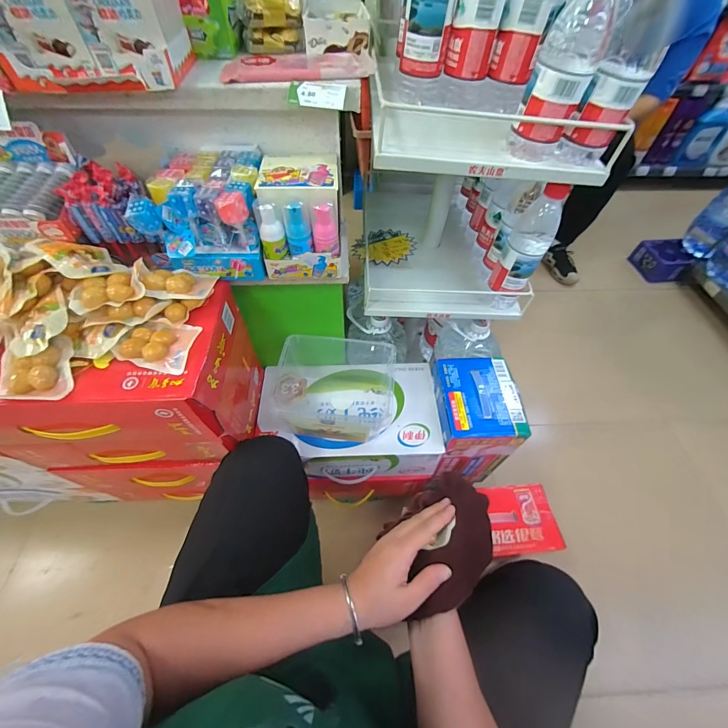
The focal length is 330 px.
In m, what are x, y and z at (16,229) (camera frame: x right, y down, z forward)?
(-0.453, -0.176, 0.432)

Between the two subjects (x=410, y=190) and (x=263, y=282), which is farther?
(x=410, y=190)

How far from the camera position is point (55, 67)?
38.7 cm

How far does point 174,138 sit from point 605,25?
52.4 centimetres

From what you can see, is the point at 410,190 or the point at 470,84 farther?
the point at 410,190

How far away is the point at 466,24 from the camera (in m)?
0.432

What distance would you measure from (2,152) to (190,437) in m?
0.451

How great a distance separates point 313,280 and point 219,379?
0.198m

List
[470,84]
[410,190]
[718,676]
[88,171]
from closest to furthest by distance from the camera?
1. [88,171]
2. [470,84]
3. [410,190]
4. [718,676]

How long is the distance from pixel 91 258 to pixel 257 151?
267 millimetres

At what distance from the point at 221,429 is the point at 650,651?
184.7cm

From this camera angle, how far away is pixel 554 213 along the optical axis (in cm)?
49.2

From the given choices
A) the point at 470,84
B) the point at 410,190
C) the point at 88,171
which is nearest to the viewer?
the point at 88,171

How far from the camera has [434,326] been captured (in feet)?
3.003

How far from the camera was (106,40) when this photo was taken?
37.4 cm

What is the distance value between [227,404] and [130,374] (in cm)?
12.7

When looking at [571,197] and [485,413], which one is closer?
[485,413]

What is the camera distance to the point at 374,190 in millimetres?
892

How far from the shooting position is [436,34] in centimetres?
43.7

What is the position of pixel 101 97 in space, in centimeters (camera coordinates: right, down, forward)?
(-32.0, -32.5, 40.5)

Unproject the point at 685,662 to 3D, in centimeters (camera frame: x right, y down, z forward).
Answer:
(116.9, 108.6, 120.8)

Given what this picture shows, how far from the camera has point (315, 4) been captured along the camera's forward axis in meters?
0.535

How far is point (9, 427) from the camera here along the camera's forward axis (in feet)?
1.354
